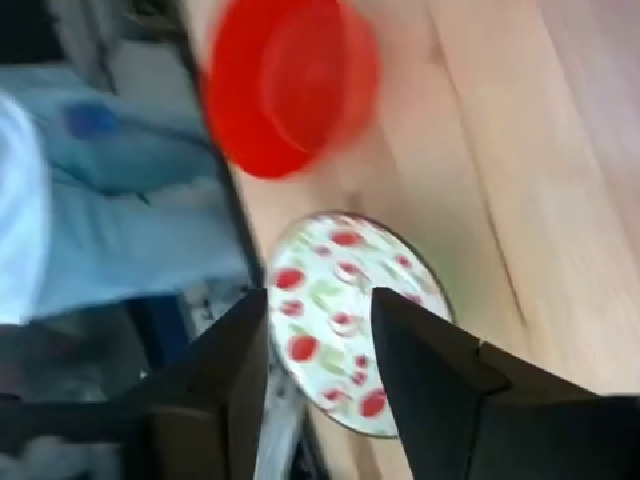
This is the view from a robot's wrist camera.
Q1. For the fingertips to meet the red bowl at [292, 82], what sideways, vertical and forward/back shift is required, in cm?
A1. Left: 0.9 cm, up: 5.2 cm, forward: 20.9 cm

